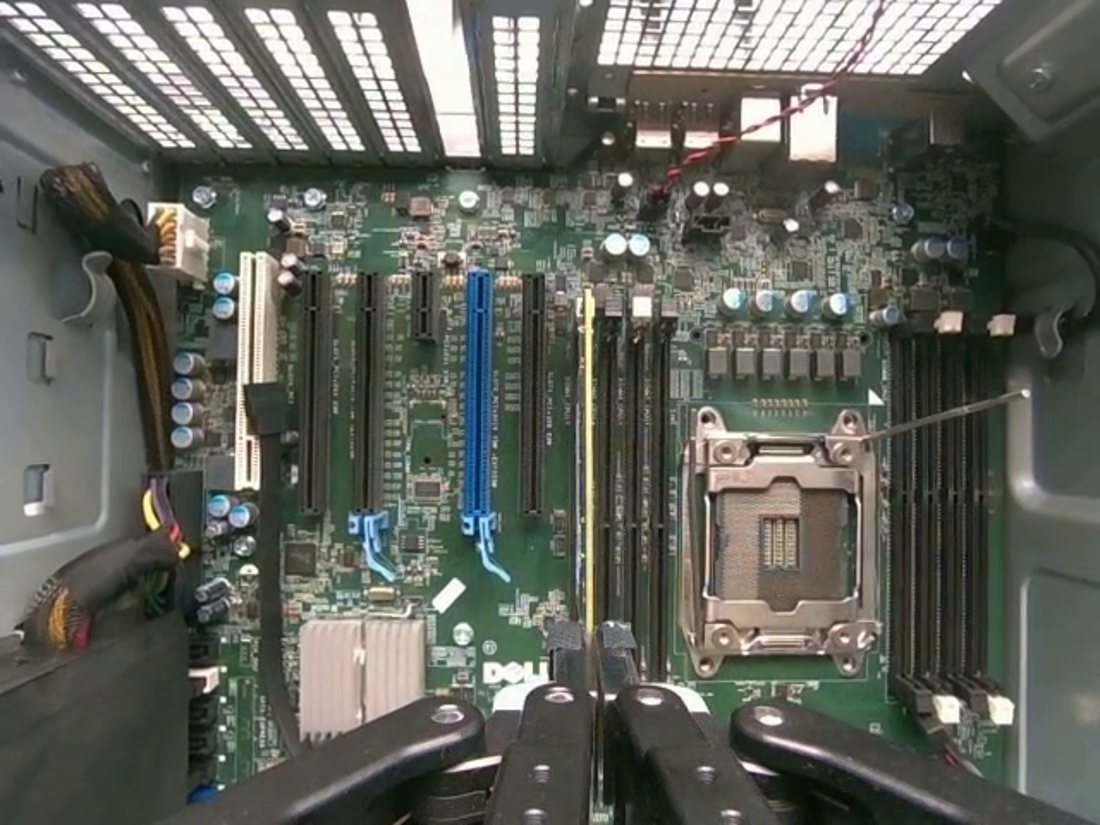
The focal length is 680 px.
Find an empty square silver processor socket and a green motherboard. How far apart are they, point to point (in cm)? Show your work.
Empty square silver processor socket: pixel (777, 542), depth ≈ 25.8 cm
Green motherboard: pixel (413, 514), depth ≈ 25.7 cm
Difference in the image plane ≈ 13.9 cm
Depth difference = 25.8 − 25.7 = 0.1 cm
Total distance = √(difference in the image plane² + depth difference²) = √(13.9² + 0.1²) = 13.9 cm
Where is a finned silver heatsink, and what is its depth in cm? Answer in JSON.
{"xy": [361, 669], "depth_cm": 24.7}
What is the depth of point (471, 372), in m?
0.251
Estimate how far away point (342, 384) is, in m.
0.257
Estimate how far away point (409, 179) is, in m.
0.259
